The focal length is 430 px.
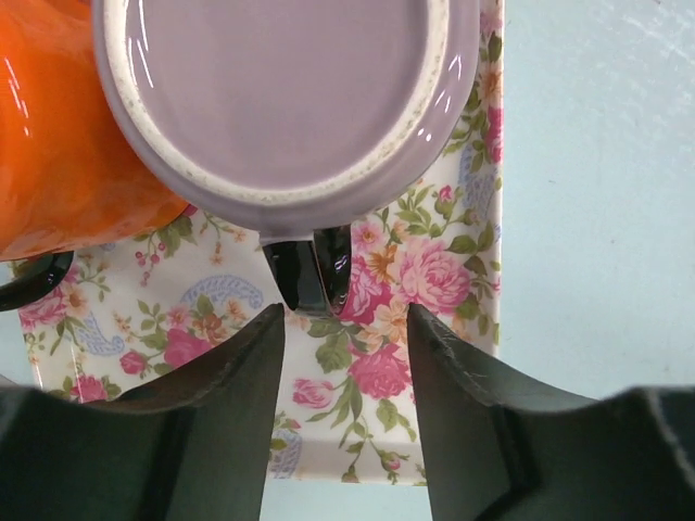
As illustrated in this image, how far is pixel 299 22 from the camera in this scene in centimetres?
8.0

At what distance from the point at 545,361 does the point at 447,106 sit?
0.14m

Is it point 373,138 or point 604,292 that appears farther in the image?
point 604,292

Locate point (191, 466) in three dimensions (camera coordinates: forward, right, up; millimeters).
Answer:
(63, -24, -30)

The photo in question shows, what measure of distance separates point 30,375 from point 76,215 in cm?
15.0

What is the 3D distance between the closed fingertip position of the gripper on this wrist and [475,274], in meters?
0.06

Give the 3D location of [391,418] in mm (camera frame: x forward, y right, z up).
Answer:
(194, 18, -71)

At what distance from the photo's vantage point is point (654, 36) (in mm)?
149

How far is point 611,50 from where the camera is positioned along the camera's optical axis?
0.15m

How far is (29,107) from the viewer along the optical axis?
0.10 meters

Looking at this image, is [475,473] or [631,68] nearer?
[475,473]

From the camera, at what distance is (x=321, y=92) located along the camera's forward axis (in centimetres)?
8.2

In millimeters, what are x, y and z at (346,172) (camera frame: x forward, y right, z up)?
(86, -1, 19)

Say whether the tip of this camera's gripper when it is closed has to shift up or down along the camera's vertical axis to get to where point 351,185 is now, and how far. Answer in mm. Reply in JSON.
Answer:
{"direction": "up", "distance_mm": 34}

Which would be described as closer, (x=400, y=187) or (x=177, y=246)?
(x=400, y=187)

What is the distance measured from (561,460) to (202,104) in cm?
8.7

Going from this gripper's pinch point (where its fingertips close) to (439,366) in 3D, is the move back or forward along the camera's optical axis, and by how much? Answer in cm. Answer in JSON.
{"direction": "back", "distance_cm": 5.5}

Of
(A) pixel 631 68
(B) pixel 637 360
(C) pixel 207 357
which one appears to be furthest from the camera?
(B) pixel 637 360

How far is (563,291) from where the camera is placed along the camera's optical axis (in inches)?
6.79

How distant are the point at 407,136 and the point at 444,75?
0.01 meters

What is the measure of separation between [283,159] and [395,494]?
0.18m

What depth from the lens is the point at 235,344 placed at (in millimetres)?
106

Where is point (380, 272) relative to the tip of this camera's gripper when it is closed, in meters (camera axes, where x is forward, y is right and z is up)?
(0.030, 0.014, 0.014)

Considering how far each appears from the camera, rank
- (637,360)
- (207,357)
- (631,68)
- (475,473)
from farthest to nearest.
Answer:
(637,360)
(631,68)
(207,357)
(475,473)

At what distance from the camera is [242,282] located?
189mm

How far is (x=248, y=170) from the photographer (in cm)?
8.8

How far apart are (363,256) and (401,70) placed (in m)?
0.10
